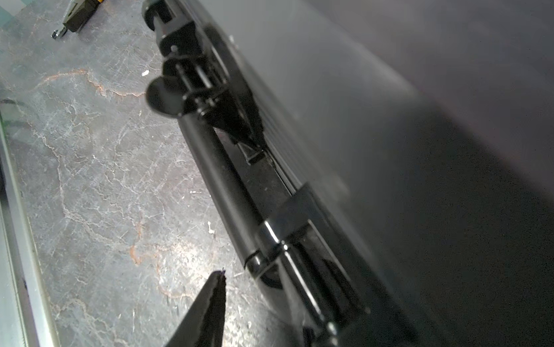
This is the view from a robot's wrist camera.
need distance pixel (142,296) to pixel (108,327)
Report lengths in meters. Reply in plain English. As the crow flies, pixel (142,296) to pixel (108,327) is 0.027 meters.
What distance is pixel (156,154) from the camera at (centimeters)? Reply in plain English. From the viewpoint of this photo, pixel (156,154) is 17.3 centimeters away.
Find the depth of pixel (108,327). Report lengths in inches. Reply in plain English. The distance between the lens and pixel (108,327) is 5.4 inches.
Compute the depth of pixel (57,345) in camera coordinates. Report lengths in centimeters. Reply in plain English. From the viewpoint of this photo, pixel (57,345) is 13.8 centimeters away.
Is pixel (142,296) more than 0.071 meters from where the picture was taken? Yep.
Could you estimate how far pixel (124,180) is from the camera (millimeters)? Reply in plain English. The camera sees pixel (124,180) at a depth of 170 millimeters.
